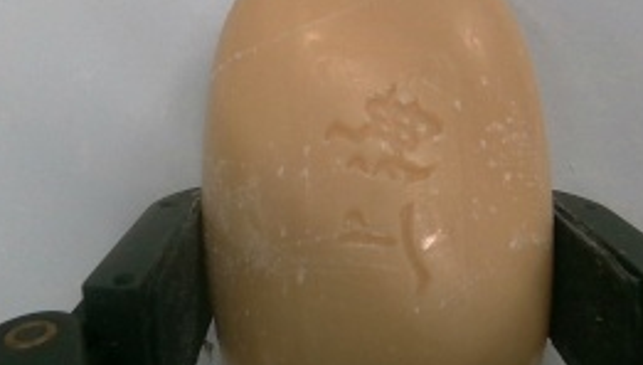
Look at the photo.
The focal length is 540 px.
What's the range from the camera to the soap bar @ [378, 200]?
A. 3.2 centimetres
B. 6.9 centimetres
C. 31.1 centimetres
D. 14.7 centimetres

B.

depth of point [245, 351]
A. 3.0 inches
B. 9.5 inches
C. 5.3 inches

A.

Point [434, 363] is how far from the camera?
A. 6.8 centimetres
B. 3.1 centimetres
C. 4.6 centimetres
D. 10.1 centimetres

A.

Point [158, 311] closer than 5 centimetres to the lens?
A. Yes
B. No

B.

